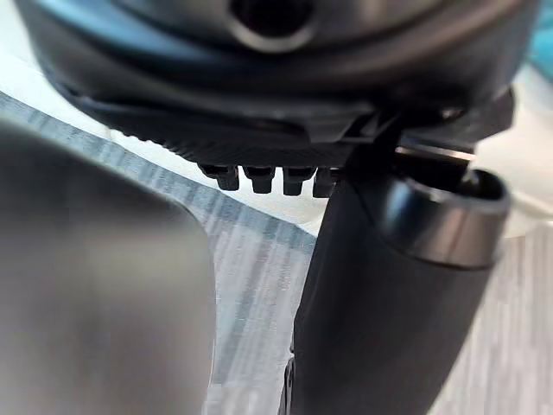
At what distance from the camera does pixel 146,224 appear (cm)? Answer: 9.6 cm
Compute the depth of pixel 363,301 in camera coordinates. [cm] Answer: 5.7 cm
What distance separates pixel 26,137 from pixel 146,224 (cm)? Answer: 4.1 cm
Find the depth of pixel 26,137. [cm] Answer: 6.9 cm
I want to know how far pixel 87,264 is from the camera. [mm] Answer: 77 mm
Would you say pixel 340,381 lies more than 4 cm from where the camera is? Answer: yes
